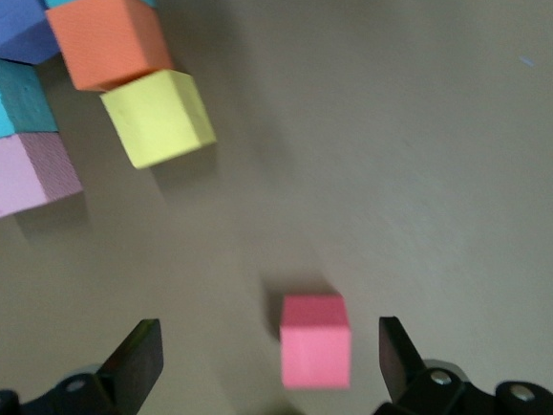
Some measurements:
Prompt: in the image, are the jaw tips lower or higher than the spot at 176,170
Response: In the image, the jaw tips appear lower than the spot at 176,170.

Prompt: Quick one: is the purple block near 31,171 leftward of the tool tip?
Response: Yes

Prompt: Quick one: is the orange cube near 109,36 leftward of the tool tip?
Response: Yes

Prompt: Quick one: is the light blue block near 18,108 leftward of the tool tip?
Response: Yes

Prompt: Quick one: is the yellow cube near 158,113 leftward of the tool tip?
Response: Yes

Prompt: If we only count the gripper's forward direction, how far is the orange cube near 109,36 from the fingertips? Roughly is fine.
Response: The orange cube near 109,36: 13 centimetres.

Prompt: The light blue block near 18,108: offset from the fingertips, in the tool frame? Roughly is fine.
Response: Move the gripper 22 centimetres to the left, 11 centimetres up and 16 centimetres forward.

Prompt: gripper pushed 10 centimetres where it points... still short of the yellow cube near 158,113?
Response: Yes

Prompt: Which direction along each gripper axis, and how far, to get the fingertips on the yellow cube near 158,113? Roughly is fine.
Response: Measured from the fingertips in the gripper's own frame, the yellow cube near 158,113 lies 9 centimetres to the left, 10 centimetres up and 14 centimetres forward.

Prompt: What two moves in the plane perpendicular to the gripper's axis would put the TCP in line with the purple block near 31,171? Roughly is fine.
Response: Aligning the claw with the purple block near 31,171 in the gripper frame takes 21 centimetres to the left and 6 centimetres up.

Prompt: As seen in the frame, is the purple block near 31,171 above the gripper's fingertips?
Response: Yes.

